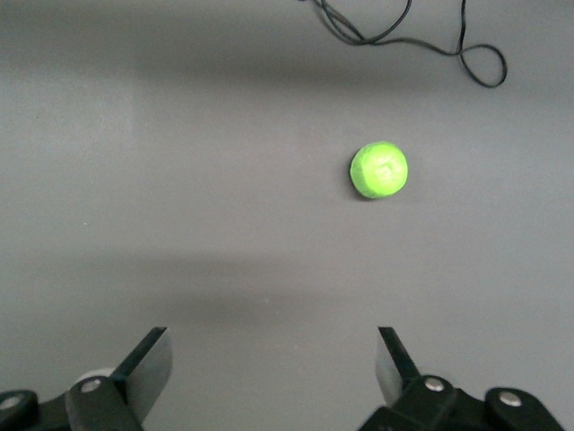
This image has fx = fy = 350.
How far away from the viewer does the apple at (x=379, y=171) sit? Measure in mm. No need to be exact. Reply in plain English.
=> 430 mm.
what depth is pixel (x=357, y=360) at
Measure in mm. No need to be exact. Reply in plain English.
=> Roughly 531 mm from the viewpoint.
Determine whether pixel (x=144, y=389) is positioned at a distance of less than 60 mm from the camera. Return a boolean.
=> false
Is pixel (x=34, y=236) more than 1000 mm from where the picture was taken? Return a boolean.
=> false
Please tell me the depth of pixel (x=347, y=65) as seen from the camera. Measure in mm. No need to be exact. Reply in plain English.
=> The depth is 478 mm.
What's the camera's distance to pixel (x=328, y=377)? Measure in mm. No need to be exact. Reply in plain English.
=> About 534 mm from the camera.
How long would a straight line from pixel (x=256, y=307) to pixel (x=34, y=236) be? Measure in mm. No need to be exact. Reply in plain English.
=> It's about 344 mm.
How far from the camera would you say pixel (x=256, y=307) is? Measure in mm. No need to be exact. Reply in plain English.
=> Roughly 520 mm.
